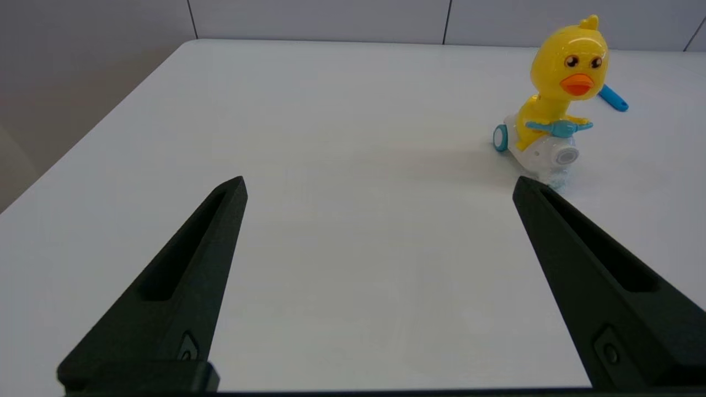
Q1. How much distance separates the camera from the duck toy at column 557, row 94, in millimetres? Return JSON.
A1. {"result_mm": 273}

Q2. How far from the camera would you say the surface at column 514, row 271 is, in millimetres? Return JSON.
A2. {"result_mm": 241}

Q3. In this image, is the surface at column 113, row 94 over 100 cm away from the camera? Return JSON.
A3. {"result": false}

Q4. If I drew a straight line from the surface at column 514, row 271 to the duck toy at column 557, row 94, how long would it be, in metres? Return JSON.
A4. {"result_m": 0.143}

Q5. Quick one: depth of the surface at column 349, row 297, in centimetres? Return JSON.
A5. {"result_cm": 22.3}

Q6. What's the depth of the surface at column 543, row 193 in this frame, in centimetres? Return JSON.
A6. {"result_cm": 10.8}

